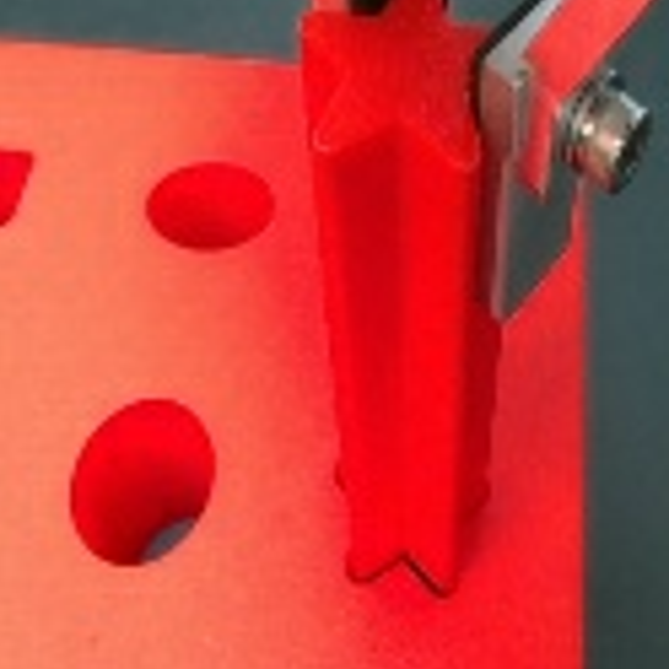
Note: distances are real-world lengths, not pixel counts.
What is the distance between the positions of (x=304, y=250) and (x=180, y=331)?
0.039 meters

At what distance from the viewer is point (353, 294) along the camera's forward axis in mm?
140

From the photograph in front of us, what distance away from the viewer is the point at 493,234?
0.128 m

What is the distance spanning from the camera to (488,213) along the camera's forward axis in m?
0.127

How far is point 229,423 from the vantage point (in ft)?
0.717

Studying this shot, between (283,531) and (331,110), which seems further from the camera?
(283,531)

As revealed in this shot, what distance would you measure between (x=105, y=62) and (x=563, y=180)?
0.200 meters

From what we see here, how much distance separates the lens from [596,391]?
0.894ft

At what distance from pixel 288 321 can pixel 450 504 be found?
0.259ft

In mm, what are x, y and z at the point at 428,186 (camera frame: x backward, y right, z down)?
(-126, 14, -17)

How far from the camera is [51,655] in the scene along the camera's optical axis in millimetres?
194

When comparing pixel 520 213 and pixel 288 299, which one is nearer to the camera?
pixel 520 213

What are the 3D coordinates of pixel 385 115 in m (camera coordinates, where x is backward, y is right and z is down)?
(-0.124, 0.008, -0.024)

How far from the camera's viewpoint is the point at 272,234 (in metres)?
0.247

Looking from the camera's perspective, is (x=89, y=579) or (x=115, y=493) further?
(x=115, y=493)

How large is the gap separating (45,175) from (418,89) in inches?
6.69

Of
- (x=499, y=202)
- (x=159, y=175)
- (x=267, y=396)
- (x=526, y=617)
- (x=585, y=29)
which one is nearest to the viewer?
(x=585, y=29)

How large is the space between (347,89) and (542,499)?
10.6cm

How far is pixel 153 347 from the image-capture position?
231 mm

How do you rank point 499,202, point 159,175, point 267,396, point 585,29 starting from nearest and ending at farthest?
point 585,29
point 499,202
point 267,396
point 159,175

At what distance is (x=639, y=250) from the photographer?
298mm

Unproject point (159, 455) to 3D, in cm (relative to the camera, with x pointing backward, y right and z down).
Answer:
(-23.3, -4.7, 2.5)

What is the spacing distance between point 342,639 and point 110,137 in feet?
0.473
